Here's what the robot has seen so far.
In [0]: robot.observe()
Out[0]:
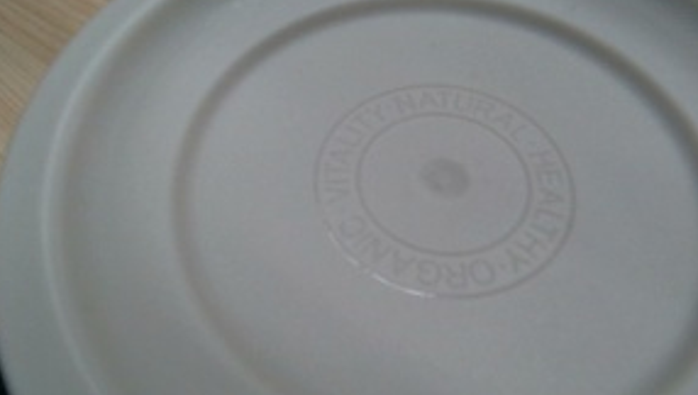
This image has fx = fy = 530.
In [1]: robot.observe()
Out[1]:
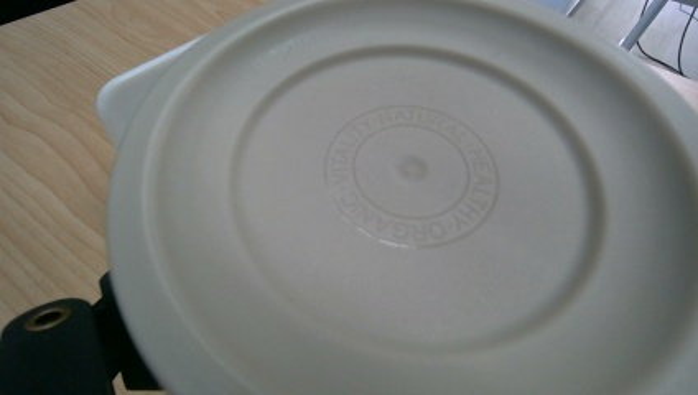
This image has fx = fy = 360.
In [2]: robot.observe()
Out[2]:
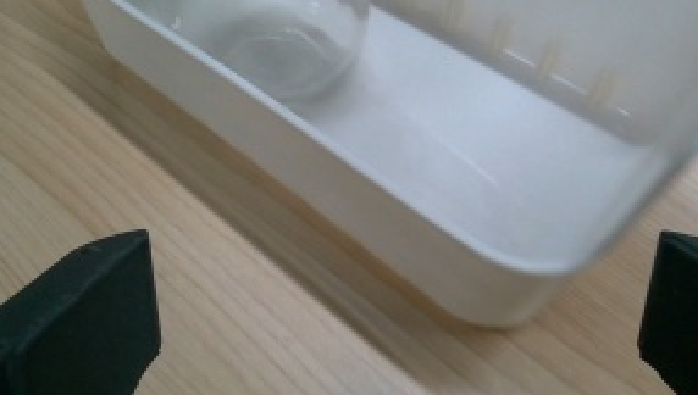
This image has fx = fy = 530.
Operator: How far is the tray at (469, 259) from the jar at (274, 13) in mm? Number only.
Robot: 103
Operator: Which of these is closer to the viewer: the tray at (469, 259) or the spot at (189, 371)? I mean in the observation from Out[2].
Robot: tray at (469, 259)
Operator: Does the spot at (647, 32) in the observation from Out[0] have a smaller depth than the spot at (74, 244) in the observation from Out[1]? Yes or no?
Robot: yes
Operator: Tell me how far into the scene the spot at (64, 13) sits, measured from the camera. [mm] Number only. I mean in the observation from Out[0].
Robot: 253
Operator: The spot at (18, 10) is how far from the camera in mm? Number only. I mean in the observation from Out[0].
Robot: 255
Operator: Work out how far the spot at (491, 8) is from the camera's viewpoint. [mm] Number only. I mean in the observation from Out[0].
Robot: 130
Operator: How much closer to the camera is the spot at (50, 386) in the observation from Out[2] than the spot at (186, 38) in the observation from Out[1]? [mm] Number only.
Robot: 234
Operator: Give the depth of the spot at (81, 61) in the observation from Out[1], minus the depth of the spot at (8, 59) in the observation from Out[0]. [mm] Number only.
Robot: 37
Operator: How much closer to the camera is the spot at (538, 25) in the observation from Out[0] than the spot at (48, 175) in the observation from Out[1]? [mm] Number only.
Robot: 79
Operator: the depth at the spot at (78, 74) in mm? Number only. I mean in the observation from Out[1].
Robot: 262
